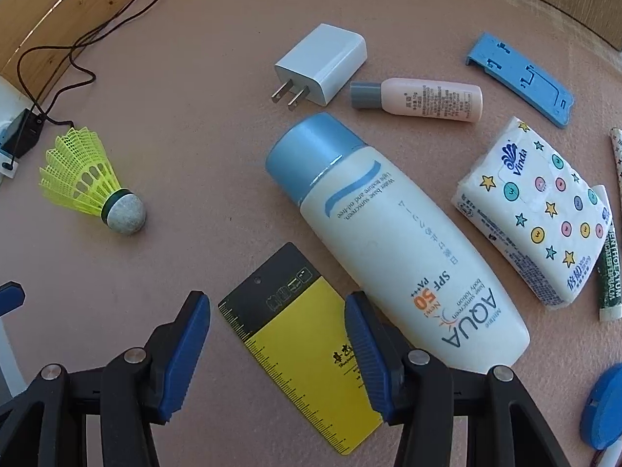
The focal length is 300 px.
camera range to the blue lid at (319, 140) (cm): 13
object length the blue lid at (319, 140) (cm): 4
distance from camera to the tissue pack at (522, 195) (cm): 9
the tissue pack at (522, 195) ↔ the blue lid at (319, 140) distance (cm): 9
